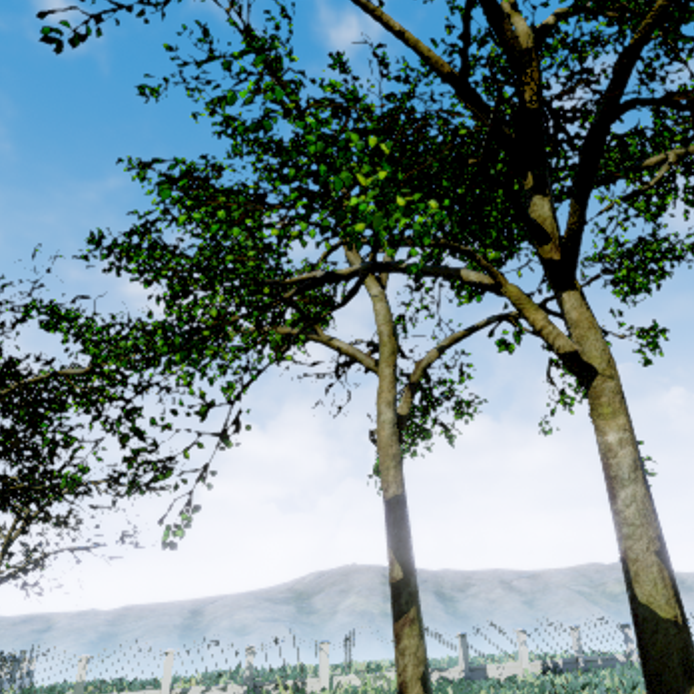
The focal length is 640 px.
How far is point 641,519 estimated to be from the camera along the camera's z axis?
9.30 m

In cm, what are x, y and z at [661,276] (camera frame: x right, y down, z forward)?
(1593, -368, 3031)

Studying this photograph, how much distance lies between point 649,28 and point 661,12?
0.94 feet

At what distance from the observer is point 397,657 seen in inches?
897

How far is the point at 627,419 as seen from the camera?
10090 mm

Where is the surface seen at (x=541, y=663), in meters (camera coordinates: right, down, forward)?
(9.56, 14.71, 31.85)

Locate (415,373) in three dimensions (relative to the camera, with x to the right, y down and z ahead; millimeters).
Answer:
(3057, 899, 26659)

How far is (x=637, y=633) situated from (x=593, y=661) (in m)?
27.4

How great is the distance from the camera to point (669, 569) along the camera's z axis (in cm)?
901

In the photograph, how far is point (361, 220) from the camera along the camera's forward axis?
287 inches

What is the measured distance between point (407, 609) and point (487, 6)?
19168mm

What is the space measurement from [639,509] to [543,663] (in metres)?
26.2

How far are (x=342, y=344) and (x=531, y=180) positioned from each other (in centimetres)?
1660

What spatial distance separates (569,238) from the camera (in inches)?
438

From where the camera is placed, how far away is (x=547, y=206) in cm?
1220

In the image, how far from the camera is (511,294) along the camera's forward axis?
11781mm

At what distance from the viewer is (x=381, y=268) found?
13917mm

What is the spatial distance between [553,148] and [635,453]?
16.6 feet
